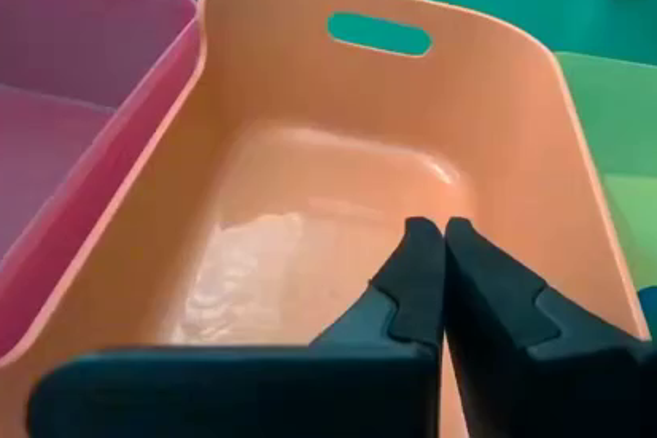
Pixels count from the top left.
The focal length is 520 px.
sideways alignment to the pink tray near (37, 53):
left 0.163 m
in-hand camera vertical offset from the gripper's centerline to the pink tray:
up 0.022 m
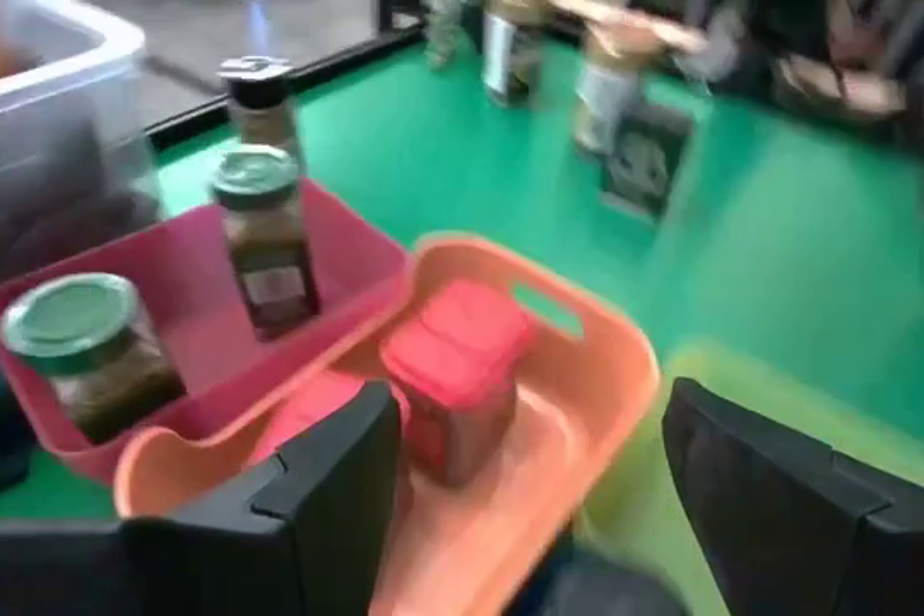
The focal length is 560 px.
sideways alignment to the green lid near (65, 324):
left 0.166 m
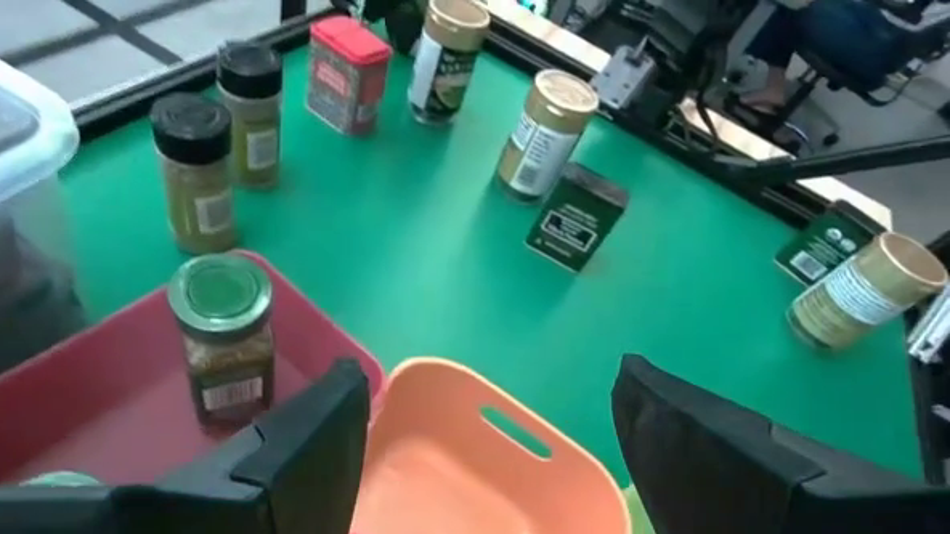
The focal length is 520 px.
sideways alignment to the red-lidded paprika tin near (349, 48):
left 0.091 m
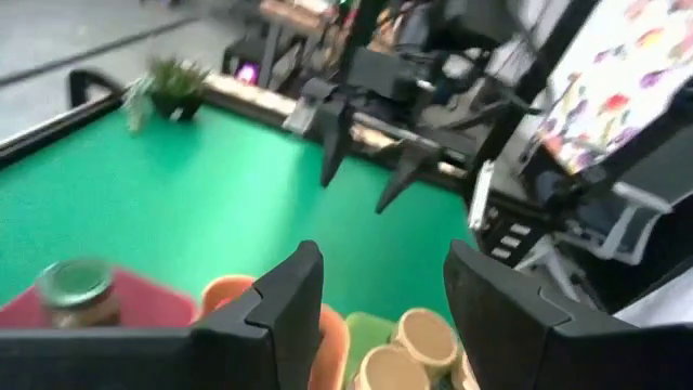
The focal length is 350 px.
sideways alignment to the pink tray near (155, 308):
left 0.195 m
